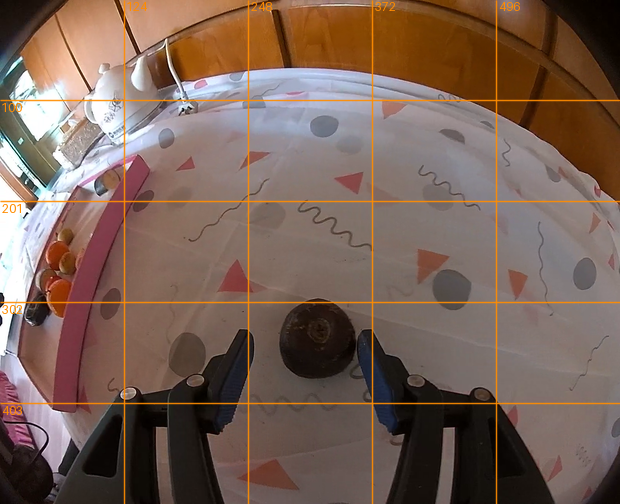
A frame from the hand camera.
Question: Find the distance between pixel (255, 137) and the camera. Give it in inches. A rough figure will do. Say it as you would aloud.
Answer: nine inches

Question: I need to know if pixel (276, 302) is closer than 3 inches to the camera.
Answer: no

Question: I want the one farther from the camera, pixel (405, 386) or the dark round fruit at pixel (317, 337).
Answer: the dark round fruit at pixel (317, 337)

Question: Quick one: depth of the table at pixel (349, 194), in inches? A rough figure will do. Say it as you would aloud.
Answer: seven inches

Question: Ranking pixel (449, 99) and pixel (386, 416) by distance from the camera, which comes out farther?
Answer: pixel (449, 99)

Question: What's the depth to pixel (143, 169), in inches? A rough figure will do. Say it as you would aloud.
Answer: nine inches

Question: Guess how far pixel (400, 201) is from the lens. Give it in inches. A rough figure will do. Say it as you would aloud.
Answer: seven inches

